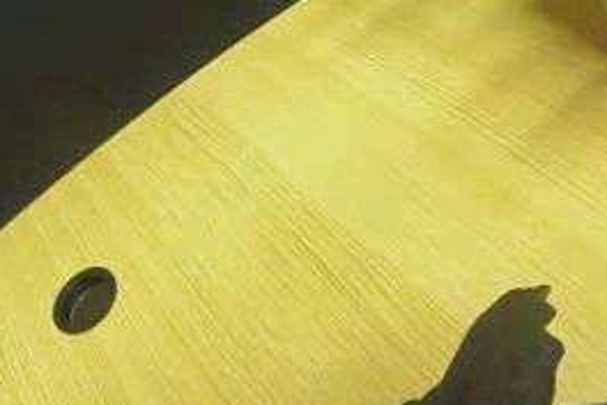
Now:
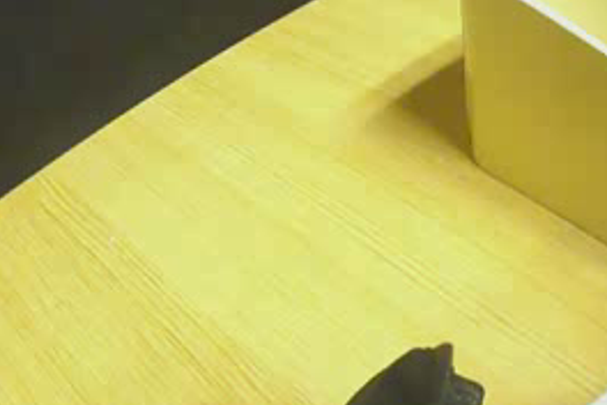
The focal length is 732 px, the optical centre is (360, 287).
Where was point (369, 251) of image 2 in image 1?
[507, 157]
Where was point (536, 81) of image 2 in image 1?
out of view
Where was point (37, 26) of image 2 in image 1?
out of view
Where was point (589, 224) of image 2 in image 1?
out of view
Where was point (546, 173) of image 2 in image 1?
out of view
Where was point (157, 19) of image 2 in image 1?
out of view
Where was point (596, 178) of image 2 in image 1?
out of view
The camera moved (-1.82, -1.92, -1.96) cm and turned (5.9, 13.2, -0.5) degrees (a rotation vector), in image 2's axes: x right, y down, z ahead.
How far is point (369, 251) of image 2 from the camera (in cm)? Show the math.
Match in image 1: (507, 157)
Lens distortion: too large to triangulate
Depth by eye ≈ 49.0 cm
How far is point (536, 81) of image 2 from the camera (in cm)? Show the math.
Match in image 1: out of view, so can't triangulate
Depth by eye ≈ 41.2 cm
